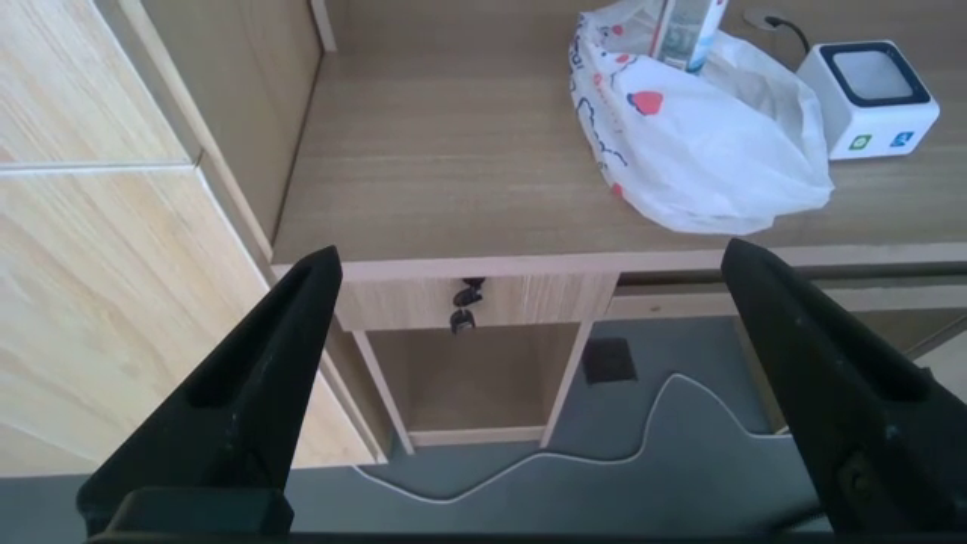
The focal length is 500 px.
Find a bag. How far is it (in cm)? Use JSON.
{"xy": [706, 141], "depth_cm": 39.3}
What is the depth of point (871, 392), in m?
0.080
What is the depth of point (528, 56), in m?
0.606
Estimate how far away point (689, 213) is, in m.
0.429
